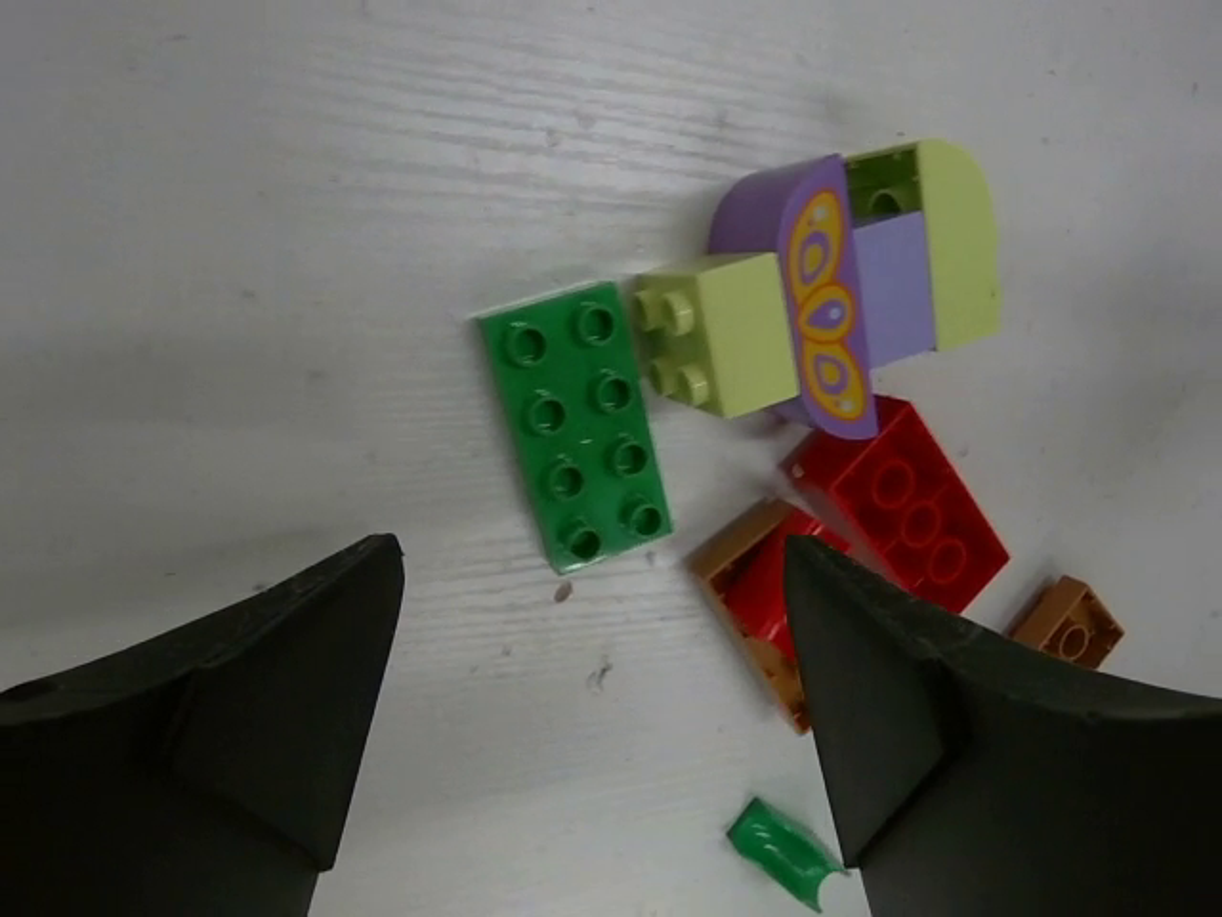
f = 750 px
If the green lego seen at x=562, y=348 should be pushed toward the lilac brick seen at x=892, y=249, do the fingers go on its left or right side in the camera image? left
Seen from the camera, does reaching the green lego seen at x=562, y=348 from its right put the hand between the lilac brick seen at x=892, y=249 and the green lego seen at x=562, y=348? yes
